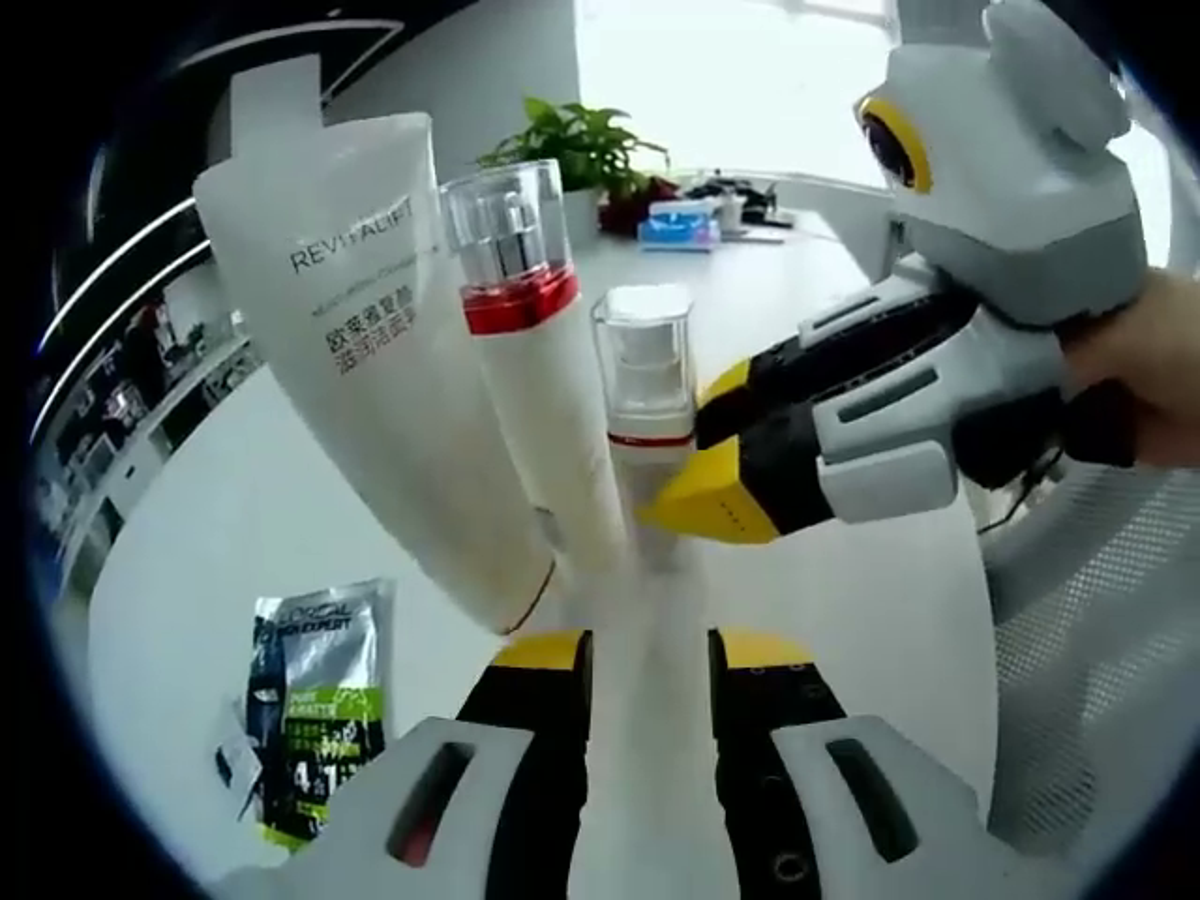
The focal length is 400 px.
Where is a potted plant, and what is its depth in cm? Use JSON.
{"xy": [582, 135], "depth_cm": 60.2}
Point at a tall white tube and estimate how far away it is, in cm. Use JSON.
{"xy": [364, 229], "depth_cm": 5.3}
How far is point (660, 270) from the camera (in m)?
0.55
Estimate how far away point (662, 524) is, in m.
0.13
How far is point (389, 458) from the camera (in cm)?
7.2
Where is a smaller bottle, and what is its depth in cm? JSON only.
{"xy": [640, 319], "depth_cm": 9.8}
